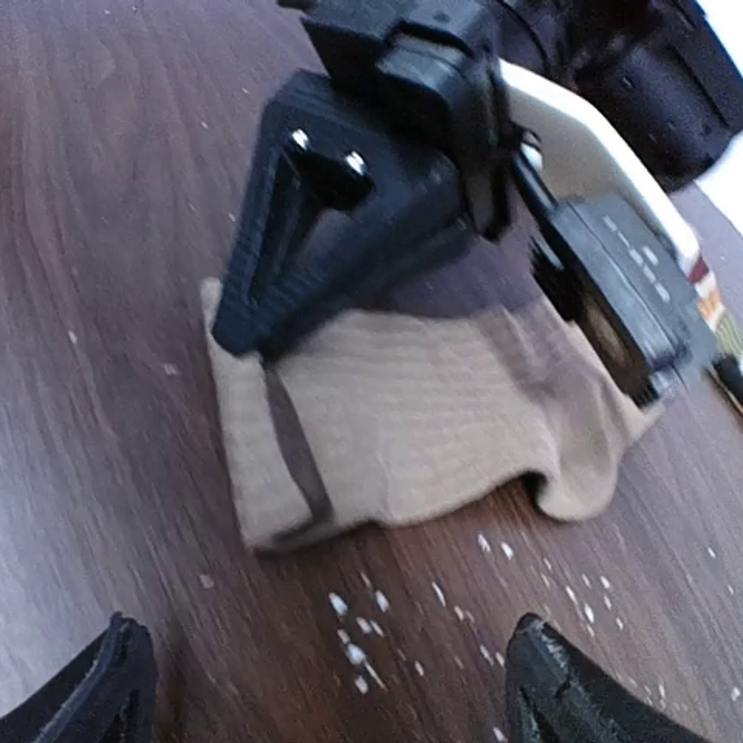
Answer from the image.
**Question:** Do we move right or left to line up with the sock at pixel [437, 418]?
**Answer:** right

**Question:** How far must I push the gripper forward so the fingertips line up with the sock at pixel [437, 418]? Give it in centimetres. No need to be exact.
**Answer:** 9 cm

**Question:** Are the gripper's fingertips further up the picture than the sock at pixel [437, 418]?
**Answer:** no

